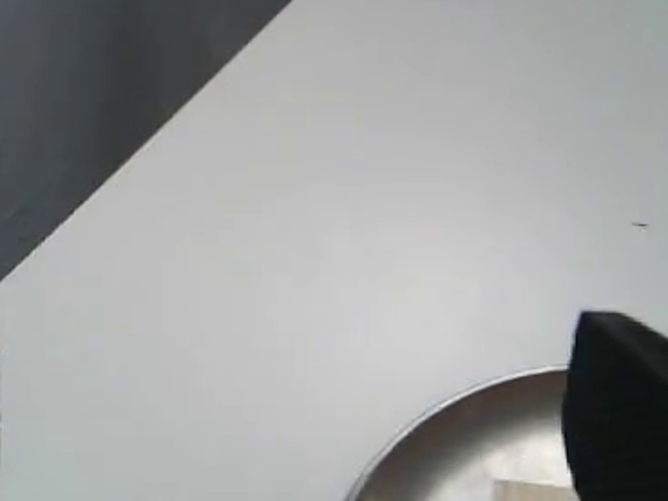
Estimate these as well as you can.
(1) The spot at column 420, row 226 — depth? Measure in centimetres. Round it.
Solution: around 51 cm
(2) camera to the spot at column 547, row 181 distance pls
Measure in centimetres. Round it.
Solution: around 52 cm
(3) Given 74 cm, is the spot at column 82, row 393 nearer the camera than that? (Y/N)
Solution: Y
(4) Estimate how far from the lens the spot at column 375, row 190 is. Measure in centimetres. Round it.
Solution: around 53 cm
